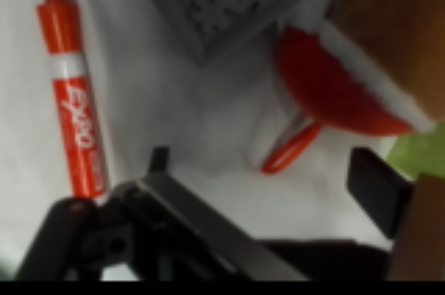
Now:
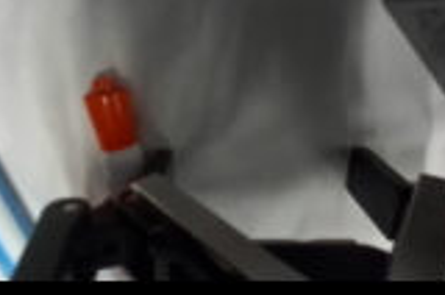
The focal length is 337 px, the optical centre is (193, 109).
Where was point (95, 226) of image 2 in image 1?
on the gripper
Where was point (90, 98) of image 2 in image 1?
moved
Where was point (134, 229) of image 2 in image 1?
on the gripper
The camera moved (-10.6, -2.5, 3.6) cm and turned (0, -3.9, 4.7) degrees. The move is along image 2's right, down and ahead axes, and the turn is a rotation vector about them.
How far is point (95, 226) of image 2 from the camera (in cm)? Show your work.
In image 1: it moves with the camera, so can't triangulate
Depth by eye ≈ 10.0 cm
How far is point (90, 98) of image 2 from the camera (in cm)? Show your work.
In image 1: it moved, so can't triangulate
Depth by eye ≈ 13.5 cm
